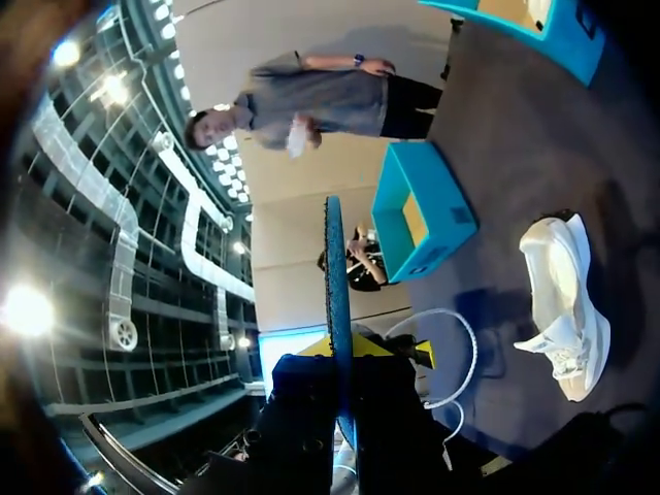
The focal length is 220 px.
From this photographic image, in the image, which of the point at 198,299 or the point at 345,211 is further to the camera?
the point at 198,299

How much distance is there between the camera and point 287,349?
1.72 meters

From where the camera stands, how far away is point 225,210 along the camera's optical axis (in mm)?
6679

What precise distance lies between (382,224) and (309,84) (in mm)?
694

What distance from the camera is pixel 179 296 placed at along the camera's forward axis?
4804 mm

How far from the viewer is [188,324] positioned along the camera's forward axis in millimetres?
4908

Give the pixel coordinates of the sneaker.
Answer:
[565,298]

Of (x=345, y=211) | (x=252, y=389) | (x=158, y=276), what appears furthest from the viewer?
(x=252, y=389)

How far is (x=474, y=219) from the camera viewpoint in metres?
0.44

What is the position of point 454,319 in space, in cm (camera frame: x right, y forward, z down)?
(33.6, 58.4, 20.1)

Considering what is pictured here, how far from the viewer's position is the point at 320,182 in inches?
91.64

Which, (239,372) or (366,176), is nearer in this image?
(366,176)

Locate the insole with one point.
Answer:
(335, 298)

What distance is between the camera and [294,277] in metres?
2.10

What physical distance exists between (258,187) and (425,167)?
2.13 metres

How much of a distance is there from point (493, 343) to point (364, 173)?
2.26 meters

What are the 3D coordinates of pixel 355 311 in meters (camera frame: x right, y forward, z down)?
(0.103, 2.039, 0.562)

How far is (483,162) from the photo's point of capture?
369 mm

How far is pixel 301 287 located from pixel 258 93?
5.621ft
